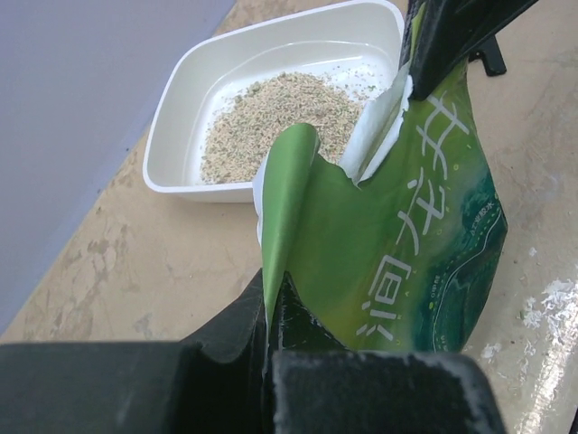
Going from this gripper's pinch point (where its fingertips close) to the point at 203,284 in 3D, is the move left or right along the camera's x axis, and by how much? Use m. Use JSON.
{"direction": "left", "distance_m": 0.113}

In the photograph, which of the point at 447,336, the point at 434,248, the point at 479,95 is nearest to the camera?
the point at 434,248

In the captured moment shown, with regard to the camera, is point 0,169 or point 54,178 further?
point 54,178

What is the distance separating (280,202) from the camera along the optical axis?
11.5cm

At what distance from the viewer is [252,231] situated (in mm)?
474

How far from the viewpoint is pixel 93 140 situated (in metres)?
0.613

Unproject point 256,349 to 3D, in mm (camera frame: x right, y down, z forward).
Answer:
(-8, 27, 75)

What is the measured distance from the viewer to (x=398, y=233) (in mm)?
170

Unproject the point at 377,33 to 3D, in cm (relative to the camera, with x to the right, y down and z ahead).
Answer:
(11.3, -25.4, 47.6)

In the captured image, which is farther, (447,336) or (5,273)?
(5,273)

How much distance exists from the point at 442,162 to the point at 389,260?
0.201 feet

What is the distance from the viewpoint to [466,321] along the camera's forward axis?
10.05 inches

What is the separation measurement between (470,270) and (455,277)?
0.021 metres

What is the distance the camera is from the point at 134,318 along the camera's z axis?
0.488 metres

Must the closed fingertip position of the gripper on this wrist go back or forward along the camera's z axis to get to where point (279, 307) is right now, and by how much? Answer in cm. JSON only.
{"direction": "back", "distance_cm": 4.8}

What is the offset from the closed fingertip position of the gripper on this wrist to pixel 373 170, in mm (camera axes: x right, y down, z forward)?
(42, -46, 5)

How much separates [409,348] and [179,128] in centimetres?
47.7

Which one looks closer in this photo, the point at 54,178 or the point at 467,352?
the point at 467,352

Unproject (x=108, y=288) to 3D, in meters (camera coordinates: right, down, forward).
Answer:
(-0.281, 0.104, 0.527)

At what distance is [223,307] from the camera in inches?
17.54

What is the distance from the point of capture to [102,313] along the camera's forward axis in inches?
20.20

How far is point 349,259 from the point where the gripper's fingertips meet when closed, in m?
0.032

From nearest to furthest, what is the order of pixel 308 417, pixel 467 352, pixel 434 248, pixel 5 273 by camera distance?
pixel 308 417, pixel 434 248, pixel 467 352, pixel 5 273

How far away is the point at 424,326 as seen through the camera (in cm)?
20.9

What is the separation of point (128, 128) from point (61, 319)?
0.348m

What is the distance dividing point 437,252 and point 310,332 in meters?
0.142

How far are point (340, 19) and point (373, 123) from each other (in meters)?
0.401
